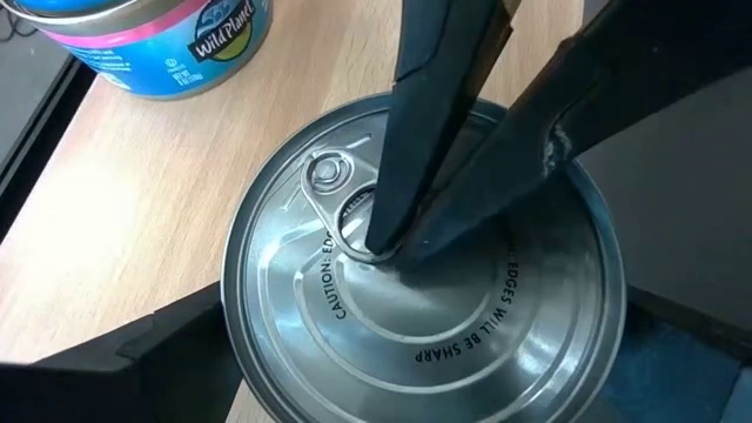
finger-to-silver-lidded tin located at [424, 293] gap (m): 0.034
